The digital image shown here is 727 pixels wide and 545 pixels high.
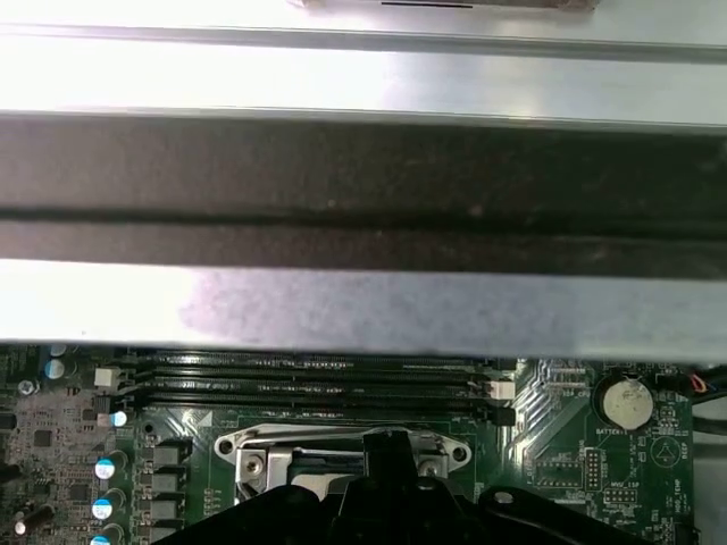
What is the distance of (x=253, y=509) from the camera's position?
9.9 cm

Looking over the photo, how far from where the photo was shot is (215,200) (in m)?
0.04

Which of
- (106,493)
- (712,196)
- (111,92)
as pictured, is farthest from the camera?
(111,92)

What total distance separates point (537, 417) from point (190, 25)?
0.24 metres

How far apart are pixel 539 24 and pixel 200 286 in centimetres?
24.1

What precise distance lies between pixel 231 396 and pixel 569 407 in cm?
13.8

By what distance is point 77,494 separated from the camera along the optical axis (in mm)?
179

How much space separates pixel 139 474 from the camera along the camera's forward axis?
179mm

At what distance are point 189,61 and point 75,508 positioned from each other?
203mm

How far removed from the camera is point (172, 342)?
36mm

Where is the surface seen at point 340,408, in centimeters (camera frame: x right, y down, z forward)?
(-0.8, 5.3, 18.1)

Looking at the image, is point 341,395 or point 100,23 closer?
point 341,395

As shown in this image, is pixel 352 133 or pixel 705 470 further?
pixel 705 470

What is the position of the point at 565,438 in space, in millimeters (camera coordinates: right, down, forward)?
(83, 66, 182)

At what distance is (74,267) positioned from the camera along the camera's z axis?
36mm

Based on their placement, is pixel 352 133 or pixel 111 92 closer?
pixel 352 133

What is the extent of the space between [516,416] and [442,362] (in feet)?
0.11

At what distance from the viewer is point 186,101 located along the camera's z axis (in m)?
0.21

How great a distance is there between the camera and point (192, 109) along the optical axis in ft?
0.70

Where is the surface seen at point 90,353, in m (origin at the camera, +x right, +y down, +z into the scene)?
(-0.111, 0.031, 0.182)

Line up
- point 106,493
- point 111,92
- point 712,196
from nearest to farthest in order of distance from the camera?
point 712,196 → point 106,493 → point 111,92

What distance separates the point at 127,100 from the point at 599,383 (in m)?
0.25

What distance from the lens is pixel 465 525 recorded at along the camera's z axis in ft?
0.30
